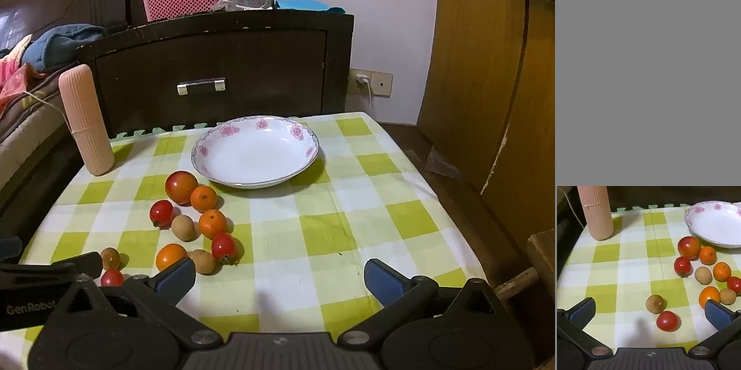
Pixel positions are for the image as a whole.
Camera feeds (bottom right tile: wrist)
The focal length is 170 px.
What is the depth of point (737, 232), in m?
0.354
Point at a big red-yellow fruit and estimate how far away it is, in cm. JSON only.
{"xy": [689, 247], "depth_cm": 29.8}
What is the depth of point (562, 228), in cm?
38.6
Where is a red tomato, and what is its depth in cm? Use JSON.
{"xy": [667, 320], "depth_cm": 21.1}
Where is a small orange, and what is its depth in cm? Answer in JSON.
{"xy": [707, 254], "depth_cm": 29.2}
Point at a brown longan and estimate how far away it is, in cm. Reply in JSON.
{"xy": [728, 296], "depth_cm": 23.2}
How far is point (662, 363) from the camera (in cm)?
5.4
